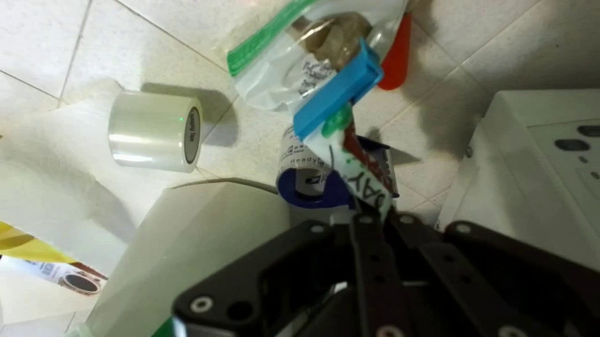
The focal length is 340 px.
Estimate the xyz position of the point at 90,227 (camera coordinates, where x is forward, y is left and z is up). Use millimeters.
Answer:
(348, 214, -59)

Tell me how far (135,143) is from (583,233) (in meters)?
0.26

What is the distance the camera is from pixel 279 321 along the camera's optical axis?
0.338 ft

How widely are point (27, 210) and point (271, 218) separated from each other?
0.21 m

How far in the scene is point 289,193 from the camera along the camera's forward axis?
267 mm

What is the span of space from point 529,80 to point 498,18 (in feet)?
0.20

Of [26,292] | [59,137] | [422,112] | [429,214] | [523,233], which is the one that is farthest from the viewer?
[26,292]

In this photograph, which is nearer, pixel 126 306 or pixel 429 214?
pixel 126 306

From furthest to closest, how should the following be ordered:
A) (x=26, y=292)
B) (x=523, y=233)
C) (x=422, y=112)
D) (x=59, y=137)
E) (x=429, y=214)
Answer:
1. (x=26, y=292)
2. (x=429, y=214)
3. (x=59, y=137)
4. (x=422, y=112)
5. (x=523, y=233)

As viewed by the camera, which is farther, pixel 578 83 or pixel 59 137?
pixel 59 137

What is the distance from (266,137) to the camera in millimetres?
300

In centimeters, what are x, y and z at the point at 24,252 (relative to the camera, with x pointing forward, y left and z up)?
(37.0, 29.9, -9.0)

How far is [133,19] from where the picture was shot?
0.23m

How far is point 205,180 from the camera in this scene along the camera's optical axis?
0.34 metres

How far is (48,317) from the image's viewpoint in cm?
56.6

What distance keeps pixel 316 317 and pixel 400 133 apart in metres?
0.23

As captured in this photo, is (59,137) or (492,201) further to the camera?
(59,137)

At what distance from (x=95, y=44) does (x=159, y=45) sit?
0.150ft

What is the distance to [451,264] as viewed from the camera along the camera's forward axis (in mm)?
95

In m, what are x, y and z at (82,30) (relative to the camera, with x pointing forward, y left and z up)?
(0.237, 0.152, 0.096)

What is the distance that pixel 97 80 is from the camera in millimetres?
266
